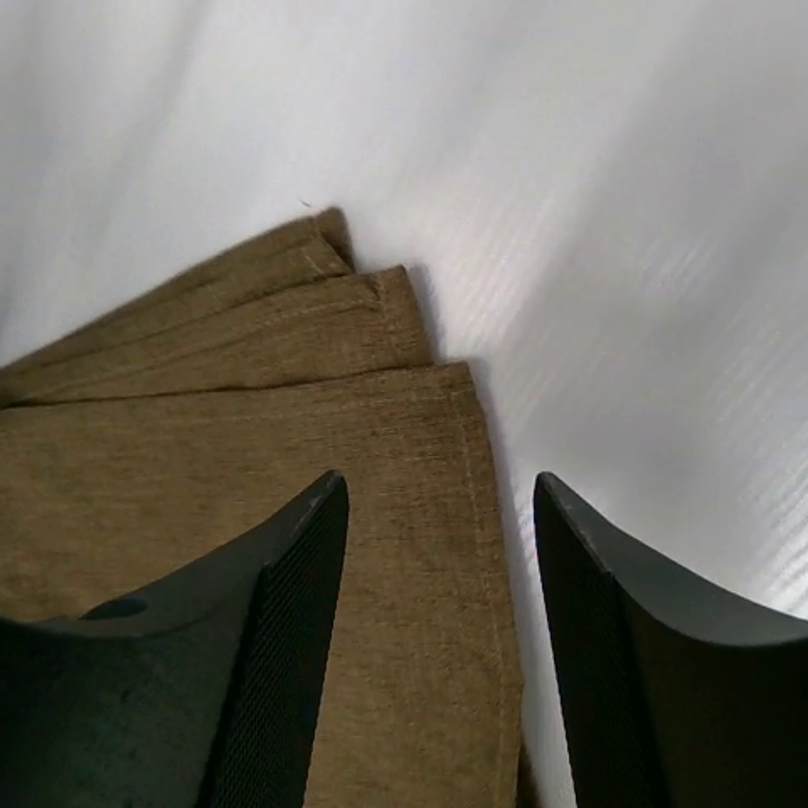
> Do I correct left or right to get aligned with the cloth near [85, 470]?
Left.
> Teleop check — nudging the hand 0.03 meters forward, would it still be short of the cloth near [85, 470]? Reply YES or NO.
YES.
